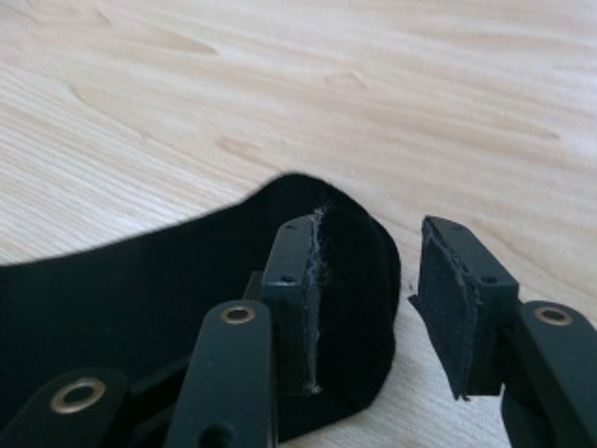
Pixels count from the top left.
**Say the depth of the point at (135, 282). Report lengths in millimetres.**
153

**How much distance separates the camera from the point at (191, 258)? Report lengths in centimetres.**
15.5

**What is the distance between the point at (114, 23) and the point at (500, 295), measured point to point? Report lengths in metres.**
0.259

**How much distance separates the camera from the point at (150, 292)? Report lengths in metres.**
0.148

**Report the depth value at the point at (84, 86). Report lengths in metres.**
0.217

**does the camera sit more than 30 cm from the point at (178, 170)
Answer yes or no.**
no

